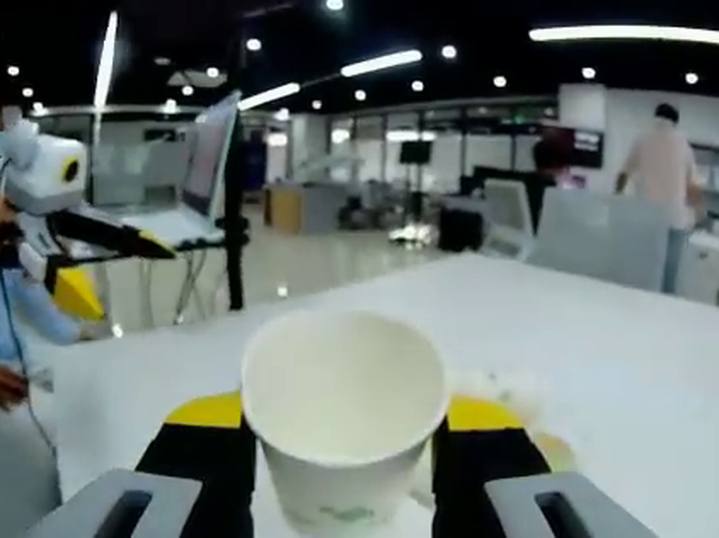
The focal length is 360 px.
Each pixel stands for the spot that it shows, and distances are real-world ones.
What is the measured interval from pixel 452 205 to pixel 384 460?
476.0 cm

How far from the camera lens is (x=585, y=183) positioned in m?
2.584

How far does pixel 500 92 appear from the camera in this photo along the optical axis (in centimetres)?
500.6

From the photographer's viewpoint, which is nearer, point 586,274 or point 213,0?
point 213,0

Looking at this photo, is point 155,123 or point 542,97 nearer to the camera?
point 542,97

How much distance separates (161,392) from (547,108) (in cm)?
599.4

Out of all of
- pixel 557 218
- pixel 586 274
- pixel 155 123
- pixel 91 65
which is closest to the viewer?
pixel 586 274

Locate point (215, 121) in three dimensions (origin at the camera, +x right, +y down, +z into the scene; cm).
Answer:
(-27.7, -28.1, 61.6)

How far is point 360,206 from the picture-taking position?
5.935 m

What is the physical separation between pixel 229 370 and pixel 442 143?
5.796m

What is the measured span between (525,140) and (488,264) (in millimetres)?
5036

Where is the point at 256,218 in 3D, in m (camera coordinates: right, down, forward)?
(-1.827, -0.880, 6.200)

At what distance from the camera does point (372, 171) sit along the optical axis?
5854 mm

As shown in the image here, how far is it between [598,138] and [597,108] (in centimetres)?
226.4

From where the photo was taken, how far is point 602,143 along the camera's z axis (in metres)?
2.426

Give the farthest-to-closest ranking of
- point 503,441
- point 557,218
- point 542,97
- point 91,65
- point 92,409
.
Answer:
point 542,97, point 91,65, point 557,218, point 92,409, point 503,441

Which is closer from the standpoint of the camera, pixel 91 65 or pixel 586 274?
pixel 586 274

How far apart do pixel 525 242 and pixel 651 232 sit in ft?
4.048

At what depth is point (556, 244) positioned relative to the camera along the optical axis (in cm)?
105.0

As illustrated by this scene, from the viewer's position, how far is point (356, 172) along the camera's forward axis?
5.753 metres

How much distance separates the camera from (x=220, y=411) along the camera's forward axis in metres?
0.089

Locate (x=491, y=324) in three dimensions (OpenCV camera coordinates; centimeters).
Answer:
(24.7, 10.6, 64.2)

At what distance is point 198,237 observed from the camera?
0.550 m
